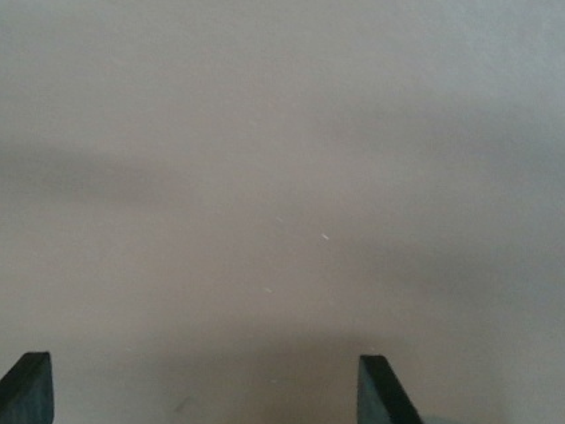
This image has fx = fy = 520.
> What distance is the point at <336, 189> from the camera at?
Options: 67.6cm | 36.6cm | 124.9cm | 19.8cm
36.6cm
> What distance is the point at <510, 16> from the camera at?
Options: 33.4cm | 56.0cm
33.4cm
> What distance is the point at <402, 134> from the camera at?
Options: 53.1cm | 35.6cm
35.6cm
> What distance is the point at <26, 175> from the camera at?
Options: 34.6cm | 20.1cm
34.6cm
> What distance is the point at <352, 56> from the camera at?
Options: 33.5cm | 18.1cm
33.5cm
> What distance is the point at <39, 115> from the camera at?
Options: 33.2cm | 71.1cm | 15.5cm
33.2cm
